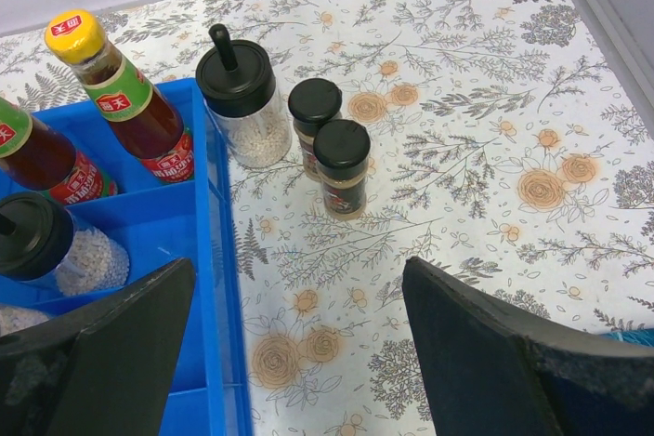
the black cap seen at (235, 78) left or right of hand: left
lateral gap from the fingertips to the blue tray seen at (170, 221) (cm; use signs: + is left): 12.5
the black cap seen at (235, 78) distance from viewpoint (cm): 31.4
